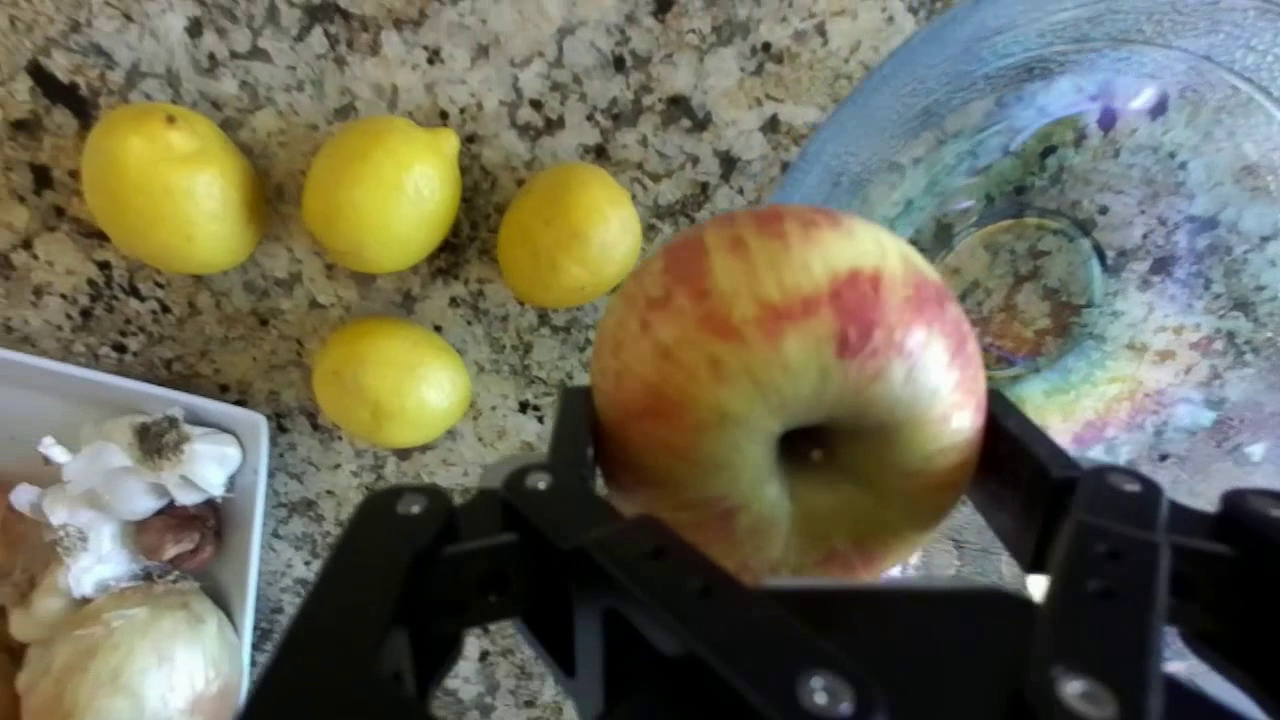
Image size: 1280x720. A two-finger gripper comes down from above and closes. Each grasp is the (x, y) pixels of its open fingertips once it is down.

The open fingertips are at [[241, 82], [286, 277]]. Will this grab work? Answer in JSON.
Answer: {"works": false, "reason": "slips"}

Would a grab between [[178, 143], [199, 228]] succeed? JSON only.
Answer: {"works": false, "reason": "too_narrow"}

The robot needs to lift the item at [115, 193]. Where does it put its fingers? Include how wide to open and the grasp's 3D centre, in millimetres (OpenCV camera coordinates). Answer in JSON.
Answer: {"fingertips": [[144, 81], [226, 283]], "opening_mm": 84, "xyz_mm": [-190, -73, 305]}

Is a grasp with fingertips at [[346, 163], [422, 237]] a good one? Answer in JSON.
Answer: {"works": false, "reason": "too_narrow"}

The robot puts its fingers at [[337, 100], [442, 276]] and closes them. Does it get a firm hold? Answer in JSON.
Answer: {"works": true}

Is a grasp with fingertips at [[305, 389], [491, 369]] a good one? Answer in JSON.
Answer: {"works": true}

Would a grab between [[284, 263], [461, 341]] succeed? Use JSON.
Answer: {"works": false, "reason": "slips"}

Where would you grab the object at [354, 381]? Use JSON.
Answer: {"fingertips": [[308, 326], [482, 422]]}

